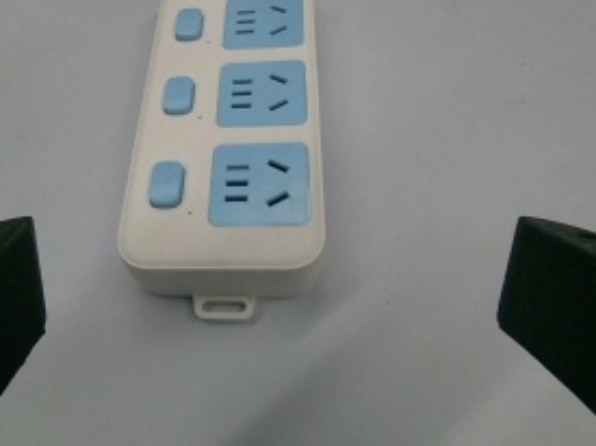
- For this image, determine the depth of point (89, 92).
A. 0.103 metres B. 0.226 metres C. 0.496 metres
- B.
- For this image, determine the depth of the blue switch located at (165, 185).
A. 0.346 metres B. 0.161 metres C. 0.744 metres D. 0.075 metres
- B.
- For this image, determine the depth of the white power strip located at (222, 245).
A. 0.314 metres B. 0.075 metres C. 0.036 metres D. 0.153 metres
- D.
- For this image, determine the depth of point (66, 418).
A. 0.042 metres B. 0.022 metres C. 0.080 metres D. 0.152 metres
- D.
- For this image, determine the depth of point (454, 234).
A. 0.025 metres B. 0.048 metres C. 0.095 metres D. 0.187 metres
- D.
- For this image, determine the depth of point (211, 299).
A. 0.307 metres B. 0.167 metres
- B.
